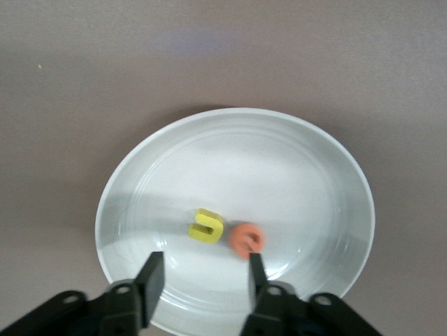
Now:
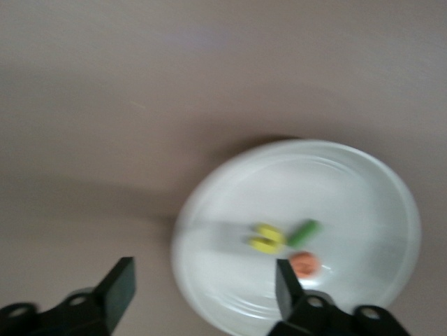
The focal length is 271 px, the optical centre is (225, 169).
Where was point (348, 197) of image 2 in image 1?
[297, 181]
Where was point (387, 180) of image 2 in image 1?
[340, 161]
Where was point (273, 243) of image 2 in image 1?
[211, 231]
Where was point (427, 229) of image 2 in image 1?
[388, 219]
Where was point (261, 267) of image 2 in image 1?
[200, 258]
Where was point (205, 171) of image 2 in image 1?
[129, 145]
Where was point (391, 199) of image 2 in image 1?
[345, 183]
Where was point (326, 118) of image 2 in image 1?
[272, 85]
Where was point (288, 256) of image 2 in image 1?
[229, 245]
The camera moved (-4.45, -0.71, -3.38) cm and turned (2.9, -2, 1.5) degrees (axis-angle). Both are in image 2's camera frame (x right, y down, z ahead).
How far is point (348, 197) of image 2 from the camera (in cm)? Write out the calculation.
Match in image 1: (297, 181)
Lens distortion: small
Corrected for the turn = (297, 181) rotated by (-2.9, 2, -1.5) degrees = (308, 193)
Shift in x = 308 - 348 = -40 px
Pixels from centre = 308 - 225 = 83 px
Depth = (focal length · move right - pixels from centre · move ahead) / shift = (271 · (-4.45) - 83 · (-3.38)) / (-40) = (-1205.95 - (-280.54)) / (-40) = -925.41 / (-40) = 23.1 cm
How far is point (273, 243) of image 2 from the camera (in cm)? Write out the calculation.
Match in image 1: (211, 231)
Lens distortion: small
Corrected for the turn = (211, 231) rotated by (-2.9, 2, -1.5) degrees = (222, 246)
Shift in x = 222 - 273 = -51 px
Pixels from centre = 222 - 225 = -3 px
Depth = (focal length · move right - pixels from centre · move ahead) / shift = (271 · (-4.45) - (-3) · (-3.38)) / (-51) = (-1205.95 - 10.14) / (-51) = -1216.09 / (-51) = 23.8 cm
